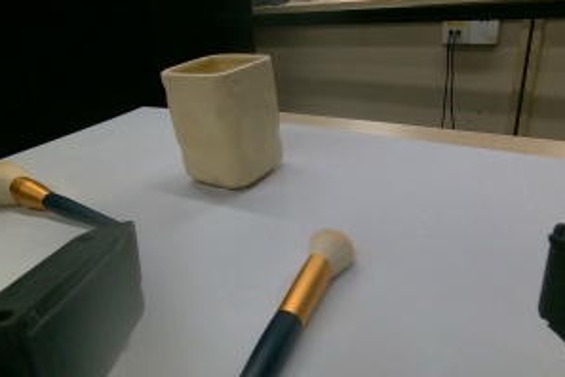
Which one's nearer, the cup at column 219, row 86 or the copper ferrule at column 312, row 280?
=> Closer: the copper ferrule
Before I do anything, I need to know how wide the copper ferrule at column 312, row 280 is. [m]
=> roughly 0.019 m
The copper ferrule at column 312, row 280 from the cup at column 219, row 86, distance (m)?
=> They're about 0.186 m apart.
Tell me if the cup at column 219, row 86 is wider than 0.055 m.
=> yep
